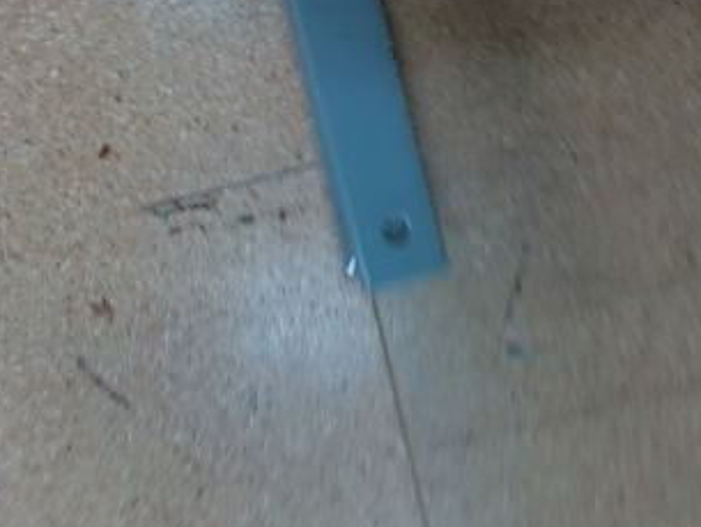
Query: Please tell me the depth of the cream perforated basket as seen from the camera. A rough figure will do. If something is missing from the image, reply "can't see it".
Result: can't see it
Query: Give me the depth of pixel (334, 311). A rough figure will do.
Result: Around 10 in
Query: Can you see a grey-blue metal strip? Write 1 for yes and 0 for no.
Result: 1
